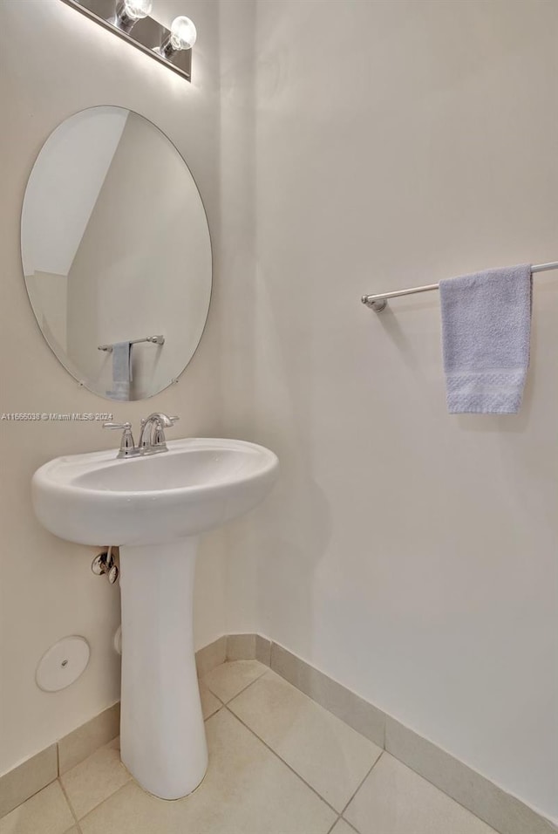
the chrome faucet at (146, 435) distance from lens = 119.0 cm.
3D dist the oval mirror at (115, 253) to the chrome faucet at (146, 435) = 48.3 cm.
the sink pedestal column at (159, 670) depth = 107.7 cm.
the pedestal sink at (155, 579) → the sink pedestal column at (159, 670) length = 21.7 cm.
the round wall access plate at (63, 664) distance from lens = 113.4 cm.
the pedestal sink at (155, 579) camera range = 105.9 cm.
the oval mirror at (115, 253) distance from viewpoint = 121.4 cm.
